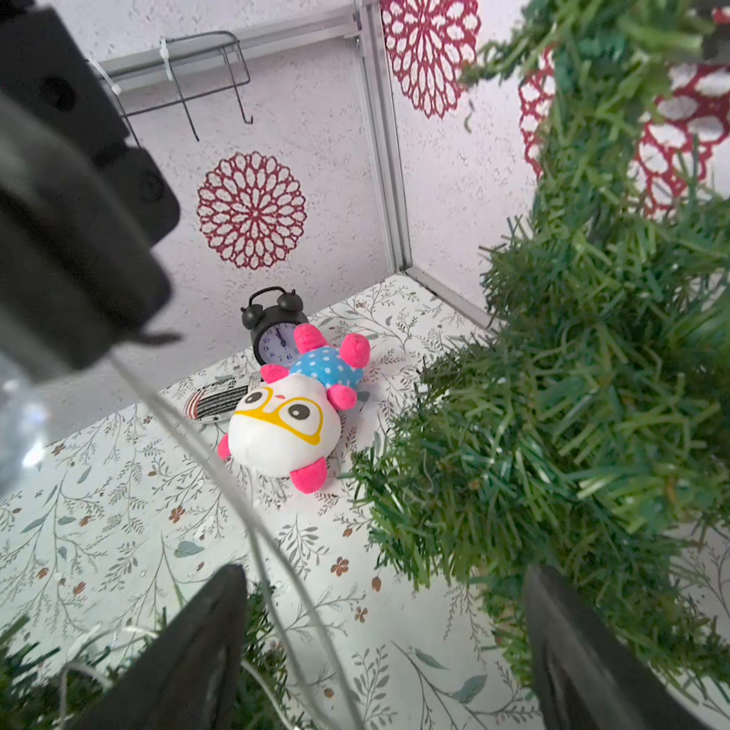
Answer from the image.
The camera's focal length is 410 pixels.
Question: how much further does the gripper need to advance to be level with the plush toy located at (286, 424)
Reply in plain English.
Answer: Close to 29.2cm.

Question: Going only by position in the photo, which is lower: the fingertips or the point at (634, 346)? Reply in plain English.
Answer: The fingertips are lower in the photo.

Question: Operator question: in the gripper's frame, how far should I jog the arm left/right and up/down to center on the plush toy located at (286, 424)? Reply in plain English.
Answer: The in-plane displacement from the gripper axis to the plush toy located at (286, 424) amounts to 10.8cm left and 16.4cm down.

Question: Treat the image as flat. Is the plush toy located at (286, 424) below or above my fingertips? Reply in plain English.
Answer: The plush toy located at (286, 424) appears above the fingertips in the image.

